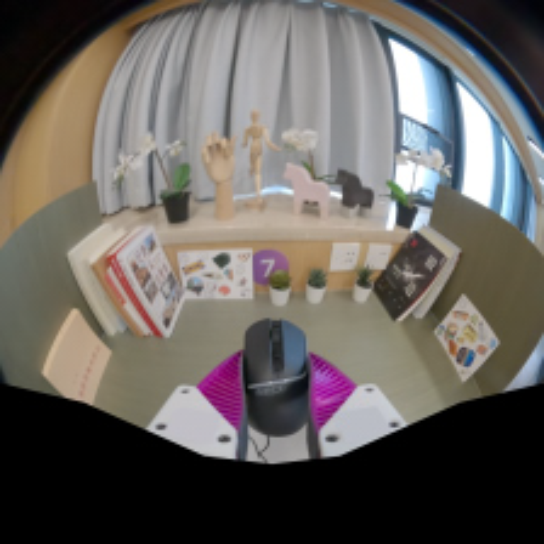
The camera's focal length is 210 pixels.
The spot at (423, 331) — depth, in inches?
21.5
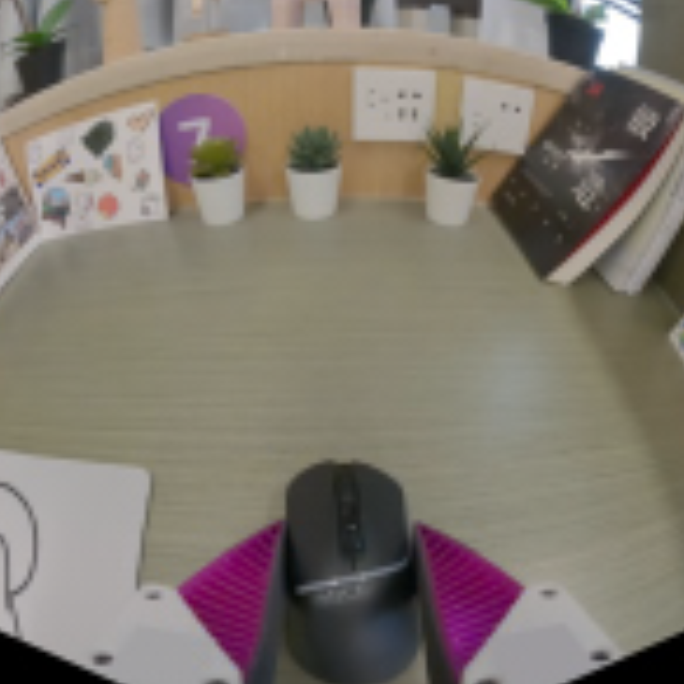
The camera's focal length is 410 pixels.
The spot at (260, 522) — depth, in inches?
8.6
